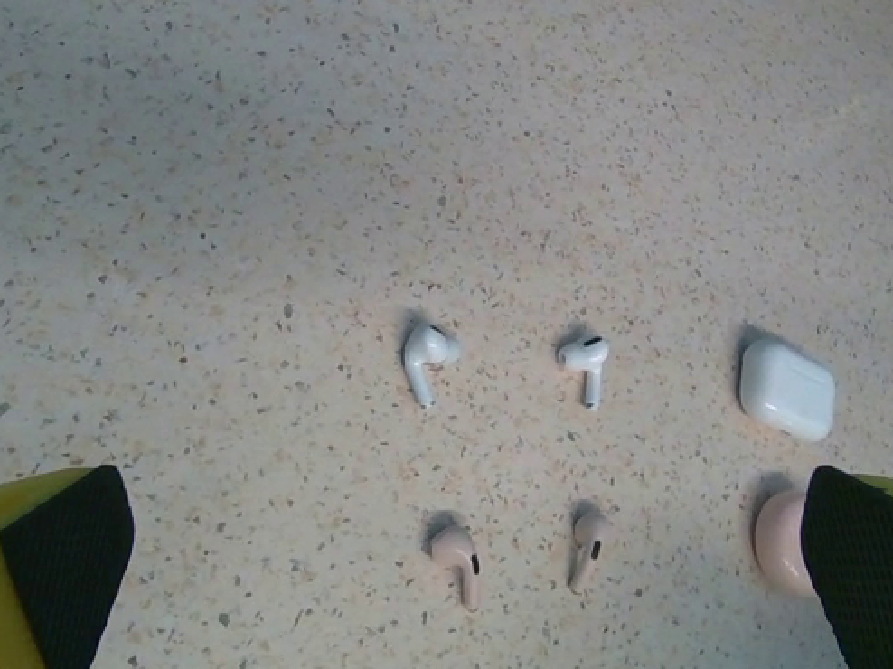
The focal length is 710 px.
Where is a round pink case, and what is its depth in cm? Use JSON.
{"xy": [780, 536], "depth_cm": 33.3}
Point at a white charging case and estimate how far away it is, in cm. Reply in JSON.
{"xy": [785, 387], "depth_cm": 35.6}
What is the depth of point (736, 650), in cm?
32.4
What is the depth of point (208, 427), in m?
0.241
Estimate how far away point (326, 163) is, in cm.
28.9
